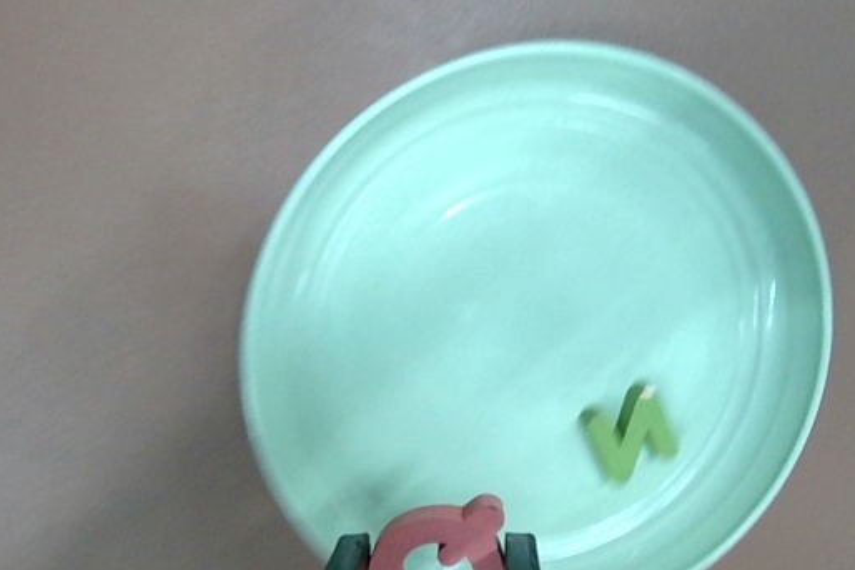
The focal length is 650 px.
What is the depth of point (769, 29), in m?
0.224
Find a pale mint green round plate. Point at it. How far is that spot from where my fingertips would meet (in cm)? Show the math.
Where the fingertips would meet: at (435, 567), depth ≈ 16.4 cm
Pale mint green round plate: at (443, 263), depth ≈ 22.0 cm
Ahead = object depth - fingertip depth = 22.0 - 16.4 = 5.6 cm
Right of the fingertips ≈ -0.1 cm
Down from the fingertips ≈ -8.4 cm
Straight-line distance = sqrt(ahead^2 + right^2 + down^2) = sqrt(5.6^2 + (-0.1)^2 + (-8.4)^2) = 10.1 cm
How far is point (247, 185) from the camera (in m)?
0.209
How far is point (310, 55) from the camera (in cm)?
20.4
